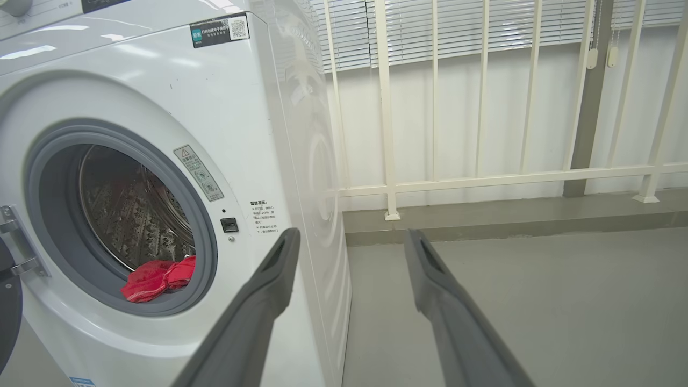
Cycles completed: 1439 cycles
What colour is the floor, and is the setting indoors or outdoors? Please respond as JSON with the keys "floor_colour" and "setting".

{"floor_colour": "grey", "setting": "indoors"}

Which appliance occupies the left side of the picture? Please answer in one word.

Washer

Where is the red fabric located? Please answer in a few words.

Inside the open drum

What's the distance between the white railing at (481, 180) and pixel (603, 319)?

70.2 centimetres.

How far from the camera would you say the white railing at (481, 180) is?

122.9 centimetres.

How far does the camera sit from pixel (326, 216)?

58.2 centimetres.

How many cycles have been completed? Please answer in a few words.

1439 cycles

